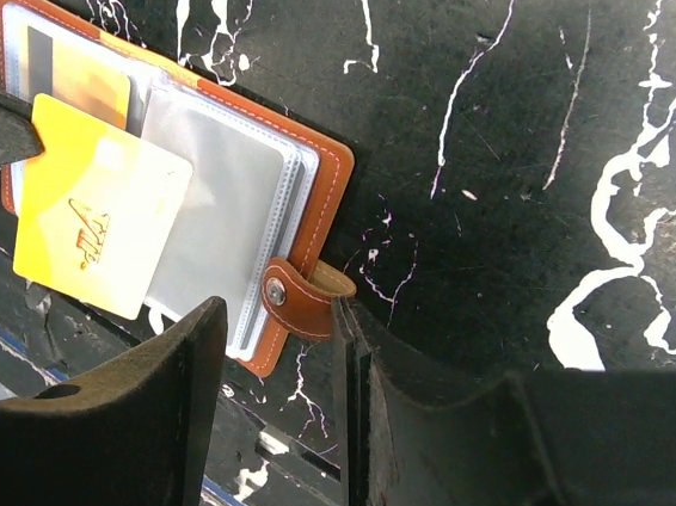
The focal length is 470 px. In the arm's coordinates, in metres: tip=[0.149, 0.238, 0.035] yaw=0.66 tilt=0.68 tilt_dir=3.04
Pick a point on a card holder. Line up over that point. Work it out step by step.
Card holder: pixel (297, 285)
Spot straight below the gripper: (289, 293)
Offset right in the picture ≈ 0.003 m
Offset up in the picture ≈ 0.004 m
Picture right, in the arm's axes = (cos(yaw), sin(yaw)) = (cos(0.66), sin(0.66)) = (0.790, 0.613)
Picture up, in the arm's axes = (-sin(yaw), cos(yaw)) = (-0.613, 0.790)
Move = offset right * picture right + offset up * picture up = 0.003 * (0.790, 0.613) + 0.004 * (-0.613, 0.790) = (0.000, 0.005) m
Goal = tip + move = (0.149, 0.238) + (0.000, 0.005) = (0.149, 0.243) m
Length of the move = sqrt(0.000^2 + 0.005^2) = 0.005 m
Already lined up (within 0.02 m)? 0.005 < 0.02, so yes
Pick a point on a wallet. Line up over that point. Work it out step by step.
Wallet: pixel (269, 181)
Spot straight below the gripper: (289, 293)
Offset right in the picture ≈ -0.008 m
Offset up in the picture ≈ 0.037 m
Picture right, in the arm's axes = (cos(yaw), sin(yaw)) = (cos(0.66), sin(0.66)) = (0.790, 0.613)
Picture up, in the arm's axes = (-sin(yaw), cos(yaw)) = (-0.613, 0.790)
Move = offset right * picture right + offset up * picture up = -0.008 * (0.790, 0.613) + 0.037 * (-0.613, 0.790) = (-0.029, 0.024) m
Goal = tip + move = (0.149, 0.238) + (-0.029, 0.024) = (0.120, 0.262) m
Length of the move = sqrt((-0.029)^2 + 0.024^2) = 0.038 m
Already lined up (within 0.02 m)? 0.038 >= 0.02, so no
